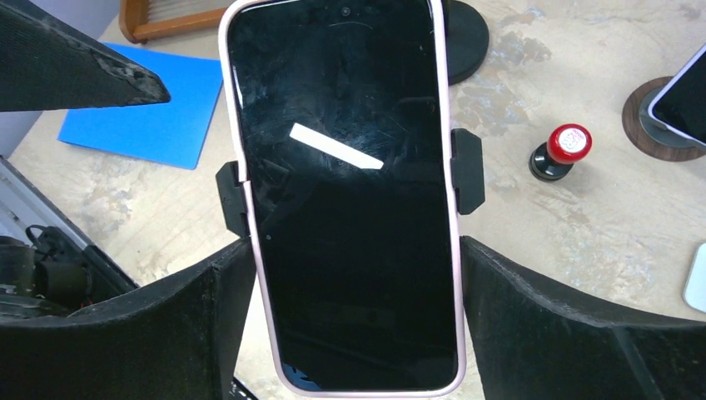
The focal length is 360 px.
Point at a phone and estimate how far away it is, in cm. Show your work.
Location: (336, 81)
Edge pixels: (246, 204), (453, 189)
Span in the image = √((453 − 246)² + (204 − 189)²) = 208 px
Actual span ≈ 7.2 cm
Distance = focal length × actual span / span in the image = 360 × 7.2 / 208 = 12.5 cm
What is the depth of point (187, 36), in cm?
53.2
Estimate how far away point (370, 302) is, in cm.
13.0
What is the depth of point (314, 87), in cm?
12.0
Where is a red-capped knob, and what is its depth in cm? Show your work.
Location: (569, 142)
Edge pixels: (569, 123), (569, 163)
Span in the image = 163 − 123 = 40 px
Actual span ≈ 3.6 cm
Distance = focal length × actual span / span in the image = 360 × 3.6 / 40 = 32.4 cm
